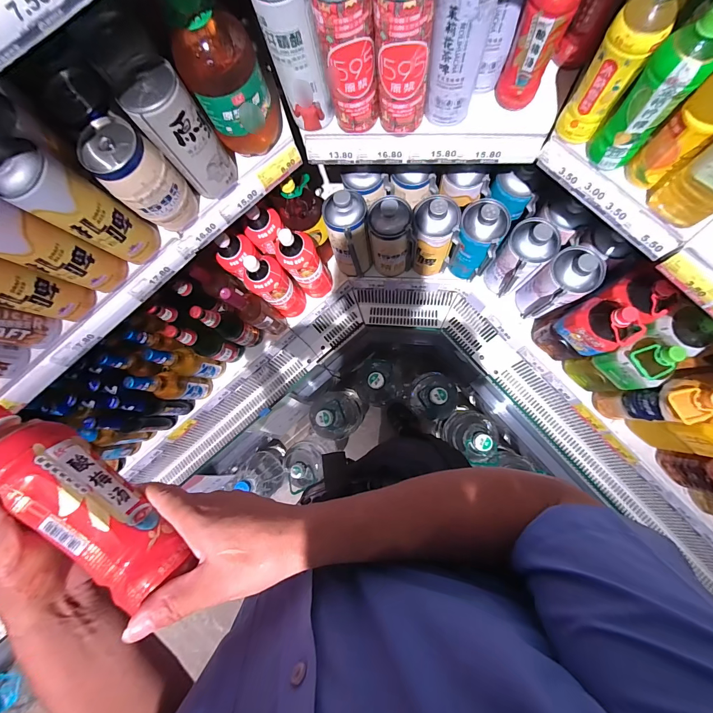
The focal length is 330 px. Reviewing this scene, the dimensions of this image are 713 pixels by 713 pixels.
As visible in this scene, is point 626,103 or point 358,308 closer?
point 626,103

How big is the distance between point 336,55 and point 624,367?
30.28 inches

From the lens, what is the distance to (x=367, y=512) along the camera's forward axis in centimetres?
27.4

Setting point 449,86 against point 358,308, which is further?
point 358,308

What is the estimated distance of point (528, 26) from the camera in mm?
451

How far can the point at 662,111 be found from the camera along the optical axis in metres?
0.431

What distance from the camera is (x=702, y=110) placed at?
40.9 centimetres

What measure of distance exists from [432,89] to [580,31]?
0.244 meters

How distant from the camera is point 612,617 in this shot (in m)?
0.188

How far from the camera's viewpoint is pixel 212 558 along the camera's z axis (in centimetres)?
24.5

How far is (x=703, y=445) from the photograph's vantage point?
0.678 m

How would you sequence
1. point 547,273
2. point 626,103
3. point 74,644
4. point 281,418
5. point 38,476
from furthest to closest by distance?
point 281,418
point 547,273
point 626,103
point 74,644
point 38,476

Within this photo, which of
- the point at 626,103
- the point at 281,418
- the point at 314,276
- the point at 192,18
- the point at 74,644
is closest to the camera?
the point at 74,644

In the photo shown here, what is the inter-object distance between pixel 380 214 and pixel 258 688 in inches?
30.44

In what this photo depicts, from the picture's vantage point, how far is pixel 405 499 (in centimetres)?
28.3

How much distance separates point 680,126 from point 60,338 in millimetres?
1026

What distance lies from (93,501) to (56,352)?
1.721 feet

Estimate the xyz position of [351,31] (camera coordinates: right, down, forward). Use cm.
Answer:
(-0.6, -42.3, 42.9)

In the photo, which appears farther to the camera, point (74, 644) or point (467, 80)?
point (467, 80)

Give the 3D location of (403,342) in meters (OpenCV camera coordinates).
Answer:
(0.188, -0.054, 1.310)

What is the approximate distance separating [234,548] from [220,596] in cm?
3.4

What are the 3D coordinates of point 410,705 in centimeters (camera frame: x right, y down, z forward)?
(2.8, 18.5, 17.6)

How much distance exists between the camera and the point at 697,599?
0.192m
